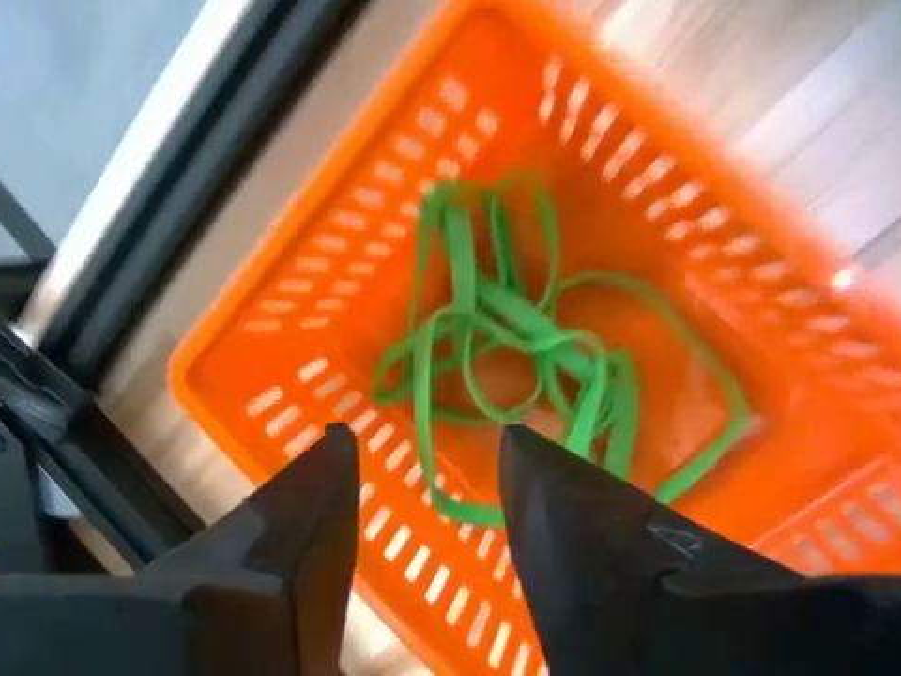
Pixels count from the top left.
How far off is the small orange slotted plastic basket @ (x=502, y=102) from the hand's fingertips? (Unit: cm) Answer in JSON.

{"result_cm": 8}

